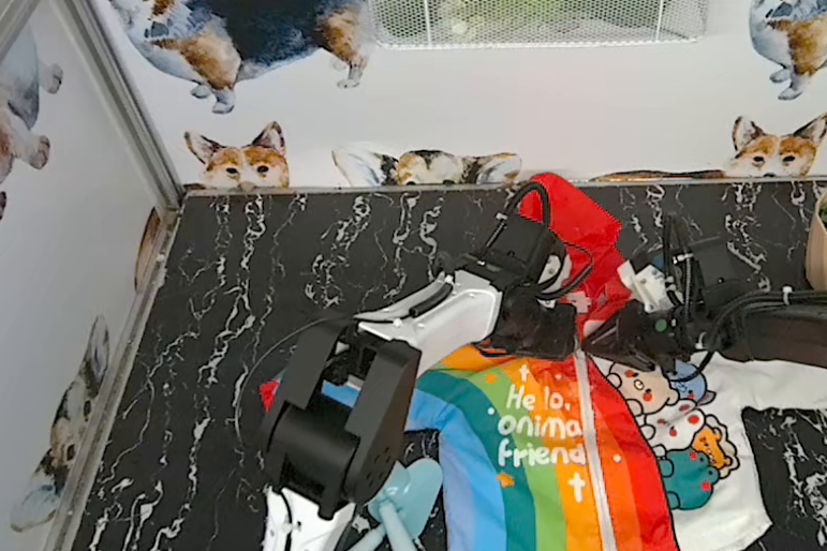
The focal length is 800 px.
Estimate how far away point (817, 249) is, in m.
1.052
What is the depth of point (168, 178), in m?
1.225
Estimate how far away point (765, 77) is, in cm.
114.0
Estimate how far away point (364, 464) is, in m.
0.584
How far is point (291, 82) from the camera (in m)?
1.132
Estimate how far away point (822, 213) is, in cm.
105.9
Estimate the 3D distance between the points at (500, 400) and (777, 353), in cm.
36.0
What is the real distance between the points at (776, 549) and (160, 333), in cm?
81.5
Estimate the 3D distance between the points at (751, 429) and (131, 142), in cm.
93.5
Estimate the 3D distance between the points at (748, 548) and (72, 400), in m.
0.826
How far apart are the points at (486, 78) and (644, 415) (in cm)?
51.7
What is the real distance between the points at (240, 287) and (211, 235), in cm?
12.4
